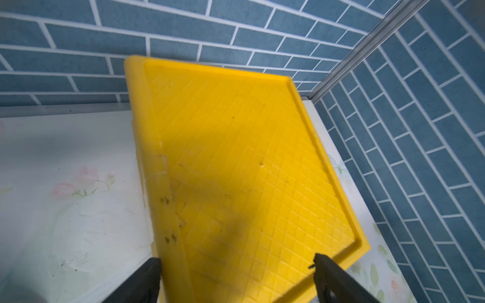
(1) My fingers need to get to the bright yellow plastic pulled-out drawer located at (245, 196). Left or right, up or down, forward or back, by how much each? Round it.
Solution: Right: 0.01 meters, up: 0.00 meters, forward: 0.05 meters.
